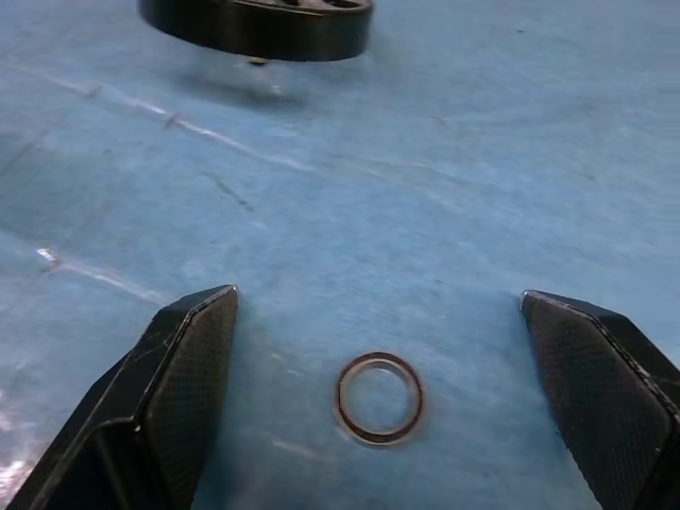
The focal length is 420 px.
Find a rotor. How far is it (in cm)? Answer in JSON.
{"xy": [255, 27], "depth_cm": 12.9}
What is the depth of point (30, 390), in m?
0.09
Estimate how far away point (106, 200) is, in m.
0.12
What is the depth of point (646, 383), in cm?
6.3
